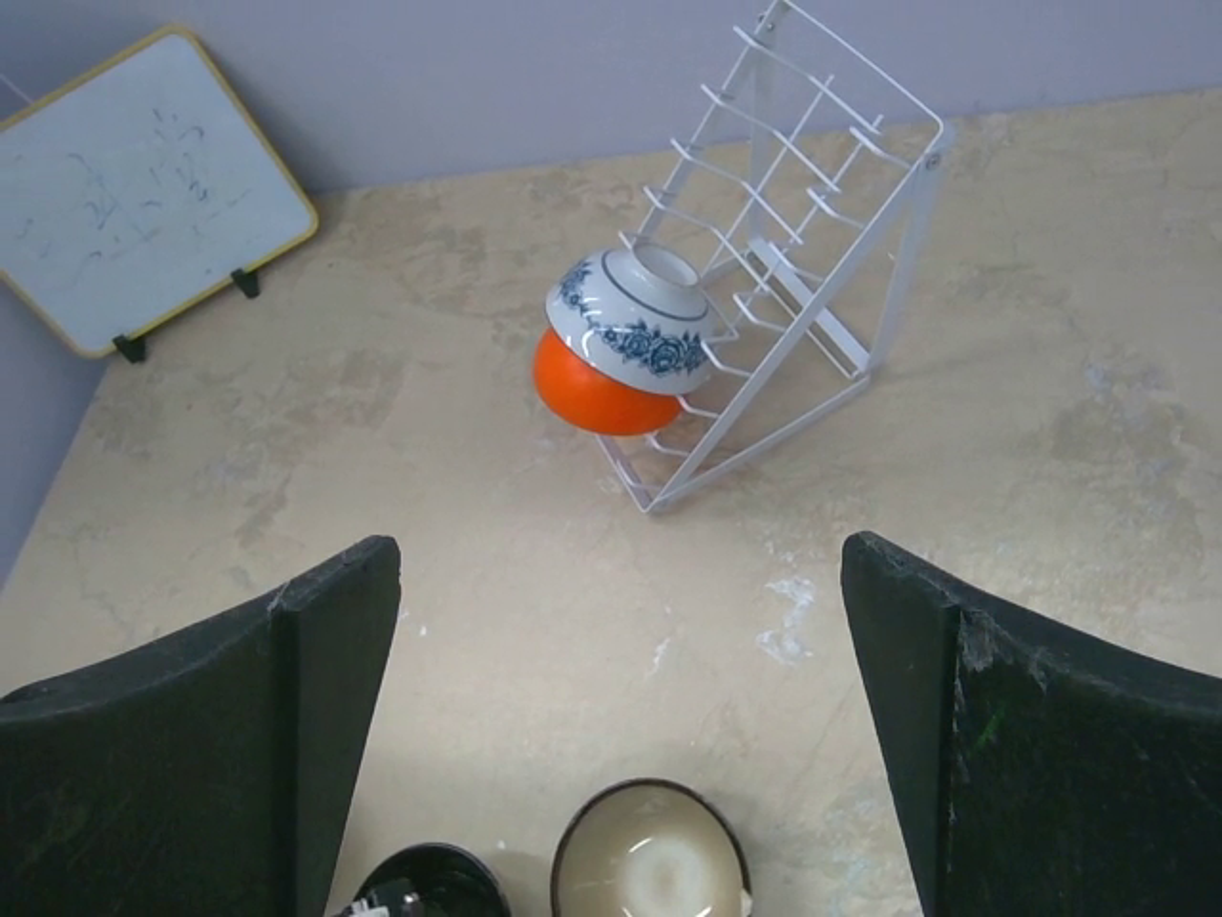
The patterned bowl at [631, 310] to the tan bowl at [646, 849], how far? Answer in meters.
About 0.327 meters, straight-line.
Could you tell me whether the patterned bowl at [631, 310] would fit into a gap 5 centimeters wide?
nope
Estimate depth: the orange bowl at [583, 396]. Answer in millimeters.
Maybe 477 millimeters.
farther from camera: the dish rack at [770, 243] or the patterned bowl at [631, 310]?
It would be the dish rack.
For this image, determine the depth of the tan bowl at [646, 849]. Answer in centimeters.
45.6 centimeters.
